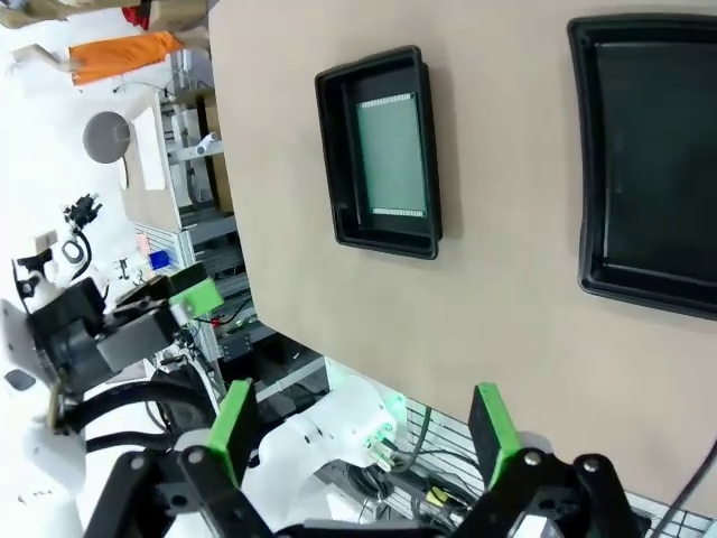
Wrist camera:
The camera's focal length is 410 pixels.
If I'm looking through this camera, how far away is pixel (x=407, y=147) in cm? Reply in plain English.
Answer: Somewhere near 36.9 centimeters.
If I'm looking through this camera, how far away is pixel (x=590, y=487) in cm? Reply in plain English.
Answer: Somewhere near 7.7 centimeters.
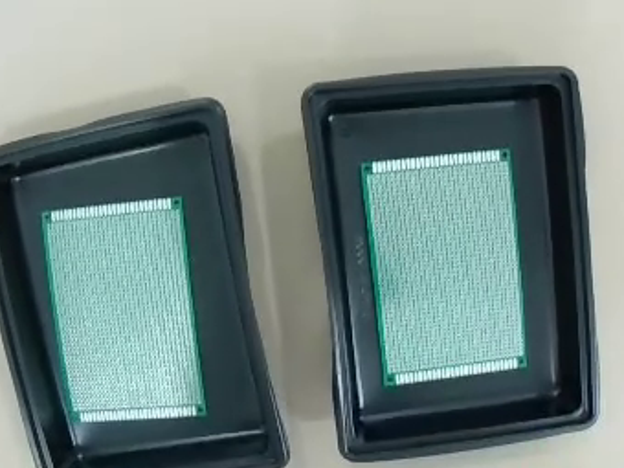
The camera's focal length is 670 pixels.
If I'm looking through this camera, how far away is pixel (x=408, y=380) in cm? Reply in plain English.
Answer: Somewhere near 34.7 centimeters.
If I'm looking through this camera, how far away is pixel (x=465, y=434) in cm? Reply in plain English.
Answer: Somewhere near 32.6 centimeters.
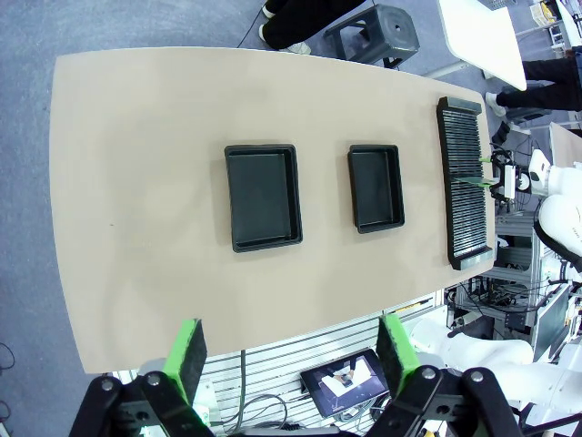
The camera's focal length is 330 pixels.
If I'm looking through this camera, how far away is pixel (x=513, y=392) in cm? Reply in plain English.
Answer: Somewhere near 58.0 centimeters.
If I'm looking through this camera, how far away is pixel (x=415, y=199) in cm? Reply in plain English.
Answer: Somewhere near 79.2 centimeters.
